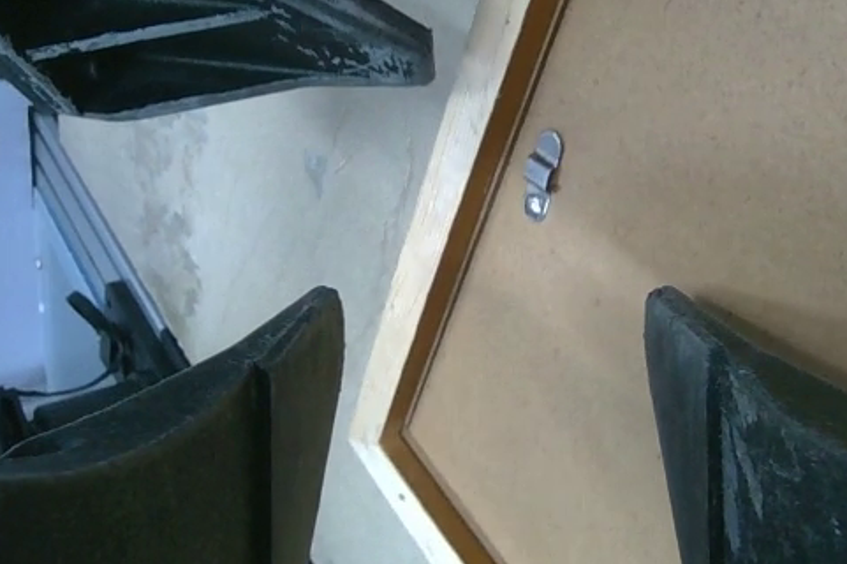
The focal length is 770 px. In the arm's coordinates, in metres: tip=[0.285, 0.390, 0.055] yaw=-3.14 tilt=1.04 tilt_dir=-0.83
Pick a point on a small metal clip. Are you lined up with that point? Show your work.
Small metal clip: pixel (541, 175)
Going straight down, the gripper lands at: (604, 273)
Error right in the picture: about -0.017 m
Error up in the picture: about 0.021 m
Picture right, in the arm's axes = (cos(yaw), sin(yaw)) = (cos(-3.14), sin(-3.14)) = (-1.000, -0.002)
Picture up, in the arm's axes = (-sin(yaw), cos(yaw)) = (0.002, -1.000)
Move = error right * picture right + error up * picture up = -0.017 * (-1.000, -0.002) + 0.021 * (0.002, -1.000) = (0.017, -0.021) m
Target = tip + move = (0.285, 0.390) + (0.017, -0.021) = (0.302, 0.369) m
Distance to move = sqrt(0.017^2 + (-0.021)^2) = 0.027 m
Lined up (within 0.02 m)? 0.027 >= 0.02, so no
